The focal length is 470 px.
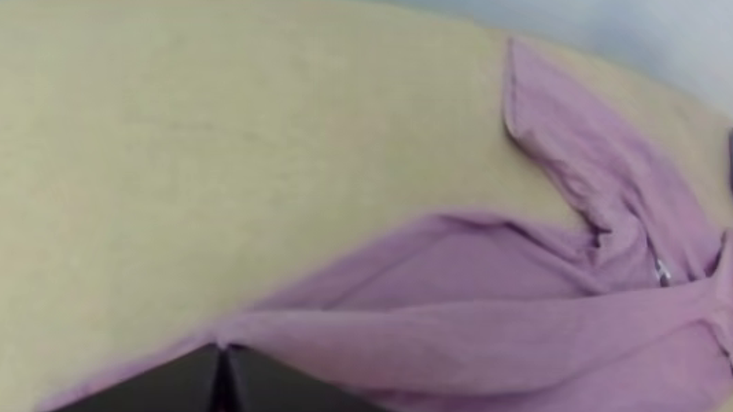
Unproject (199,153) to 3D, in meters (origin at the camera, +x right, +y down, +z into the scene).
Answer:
(-0.095, -0.031, 0.259)

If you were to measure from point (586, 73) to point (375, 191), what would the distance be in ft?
1.03

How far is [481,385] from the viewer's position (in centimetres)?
24.2

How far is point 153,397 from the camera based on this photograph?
59mm

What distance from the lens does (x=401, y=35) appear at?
37.0 cm

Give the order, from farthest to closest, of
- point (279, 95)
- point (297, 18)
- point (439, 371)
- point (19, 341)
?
point (297, 18), point (279, 95), point (439, 371), point (19, 341)

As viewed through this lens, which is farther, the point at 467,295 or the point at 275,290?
the point at 467,295

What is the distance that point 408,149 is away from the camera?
1.017ft

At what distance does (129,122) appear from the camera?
0.25 m

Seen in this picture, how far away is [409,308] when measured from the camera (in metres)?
0.25

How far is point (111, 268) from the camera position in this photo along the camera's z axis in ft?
0.69

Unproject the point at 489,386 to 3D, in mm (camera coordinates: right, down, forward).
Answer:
(73, 96, 244)

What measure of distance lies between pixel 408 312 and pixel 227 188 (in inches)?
4.70

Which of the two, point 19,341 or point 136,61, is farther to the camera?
point 136,61

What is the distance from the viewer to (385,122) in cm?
31.5

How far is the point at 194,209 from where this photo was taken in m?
0.24

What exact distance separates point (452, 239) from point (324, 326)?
10.4cm

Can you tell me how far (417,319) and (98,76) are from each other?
24.5 centimetres

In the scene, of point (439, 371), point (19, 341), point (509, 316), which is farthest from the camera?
point (509, 316)

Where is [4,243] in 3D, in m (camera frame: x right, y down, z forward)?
(-0.187, 0.018, 0.195)

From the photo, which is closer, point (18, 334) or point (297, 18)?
point (18, 334)

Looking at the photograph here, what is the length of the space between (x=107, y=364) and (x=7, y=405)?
56mm

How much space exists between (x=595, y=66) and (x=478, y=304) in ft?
1.14
